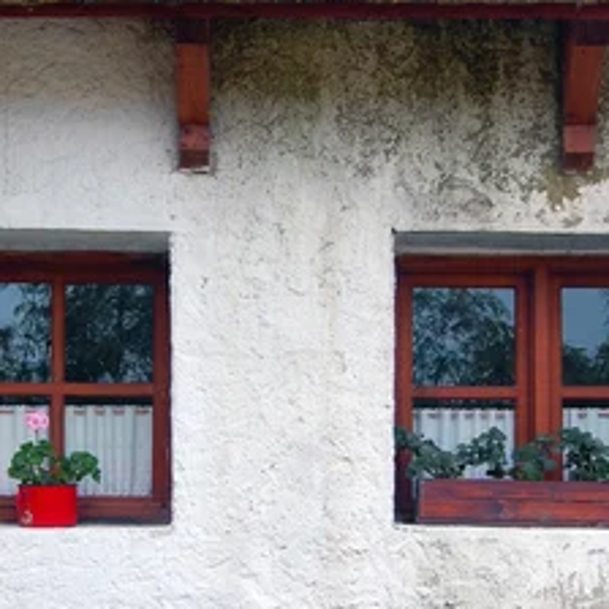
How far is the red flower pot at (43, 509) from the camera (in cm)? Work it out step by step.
Edge pixels: (16, 506), (78, 506)
Physical size: about 24.3 cm
Apparent size = 78 - 16 = 62 px
Focal length: about 1570 px
Depth = focal length * physical size / apparent size = 1570 * 24.3 / 62 = 615.3 cm
